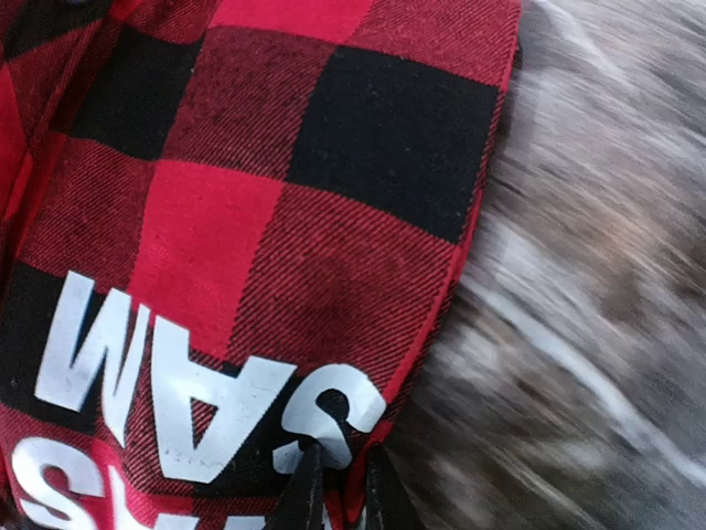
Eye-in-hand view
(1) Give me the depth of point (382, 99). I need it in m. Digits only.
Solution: 0.08
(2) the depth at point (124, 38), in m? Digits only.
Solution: 0.10
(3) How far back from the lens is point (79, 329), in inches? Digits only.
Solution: 3
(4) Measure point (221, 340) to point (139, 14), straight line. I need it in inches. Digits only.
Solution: 4
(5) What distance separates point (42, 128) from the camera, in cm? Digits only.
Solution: 9
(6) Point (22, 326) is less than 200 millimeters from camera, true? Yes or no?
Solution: yes
